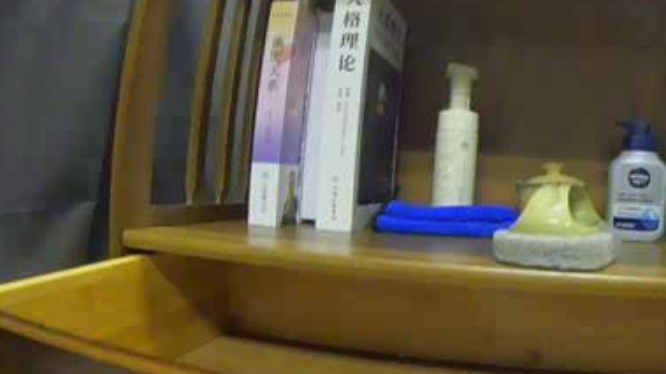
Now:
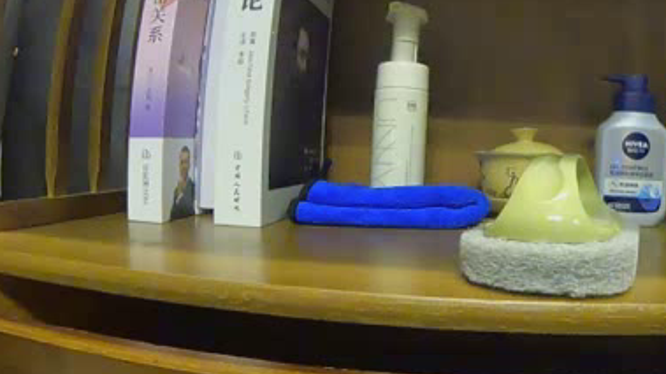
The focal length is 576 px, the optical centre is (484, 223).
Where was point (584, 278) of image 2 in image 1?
[567, 257]
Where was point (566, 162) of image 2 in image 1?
[565, 185]
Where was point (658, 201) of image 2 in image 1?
[656, 222]
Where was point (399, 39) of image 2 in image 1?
[456, 92]
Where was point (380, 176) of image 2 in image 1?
[439, 198]
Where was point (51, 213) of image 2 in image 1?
[191, 216]
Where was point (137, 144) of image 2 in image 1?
[258, 168]
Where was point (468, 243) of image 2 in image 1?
[497, 237]
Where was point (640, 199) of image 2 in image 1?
[642, 220]
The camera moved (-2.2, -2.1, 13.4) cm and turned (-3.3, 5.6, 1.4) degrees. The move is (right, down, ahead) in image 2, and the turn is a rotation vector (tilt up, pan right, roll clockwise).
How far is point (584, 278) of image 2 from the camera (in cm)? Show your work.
In image 1: (567, 257)
Lens distortion: too large to triangulate
Estimated depth ≈ 21.9 cm
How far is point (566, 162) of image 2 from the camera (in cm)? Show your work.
In image 1: (565, 185)
Lens distortion: too large to triangulate
Estimated depth ≈ 25.0 cm
